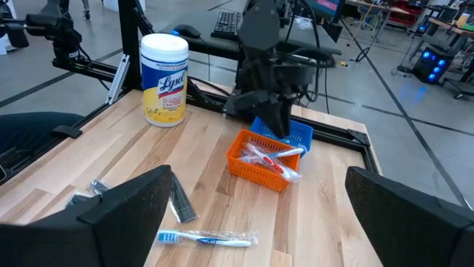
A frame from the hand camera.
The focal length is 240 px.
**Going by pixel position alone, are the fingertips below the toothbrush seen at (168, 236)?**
No

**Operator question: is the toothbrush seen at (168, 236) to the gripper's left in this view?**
Yes

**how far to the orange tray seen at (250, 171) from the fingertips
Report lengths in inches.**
16.3 inches

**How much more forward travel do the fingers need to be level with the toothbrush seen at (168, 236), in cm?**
21.7 centimeters

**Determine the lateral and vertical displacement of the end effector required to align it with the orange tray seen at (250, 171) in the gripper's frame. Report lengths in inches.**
0.7 inches to the right, then 7.9 inches down

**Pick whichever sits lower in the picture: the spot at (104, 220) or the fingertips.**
The spot at (104, 220)

